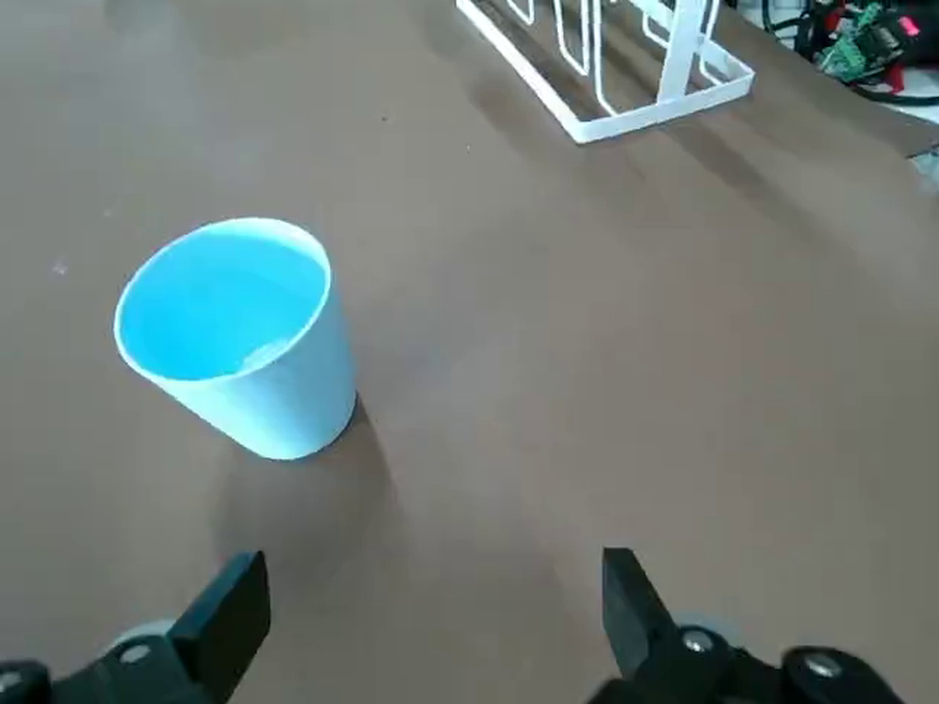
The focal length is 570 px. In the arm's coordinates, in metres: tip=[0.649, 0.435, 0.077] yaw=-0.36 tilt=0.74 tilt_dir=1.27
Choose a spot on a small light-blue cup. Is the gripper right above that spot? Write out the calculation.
Small light-blue cup: at (229, 316)
Spot straight below the gripper: (461, 608)
Gap right in the picture ≈ -0.097 m
Gap up in the picture ≈ 0.111 m
Picture right, in the arm's axes = (cos(yaw), sin(yaw)) = (cos(-0.36), sin(-0.36)) = (0.936, -0.352)
Picture up, in the arm's axes = (-sin(yaw), cos(yaw)) = (0.352, 0.936)
Move = gap right · picture right + gap up · picture up = -0.097 · (0.936, -0.352) + 0.111 · (0.352, 0.936) = (-0.052, 0.138) m
New position = tip + move = (0.649, 0.435) + (-0.052, 0.138) = (0.597, 0.573) m
Distance to move = √((-0.052)² + 0.138²) = 0.147 m
Lined up (within 0.02 m)? 0.147 ≥ 0.02, so no
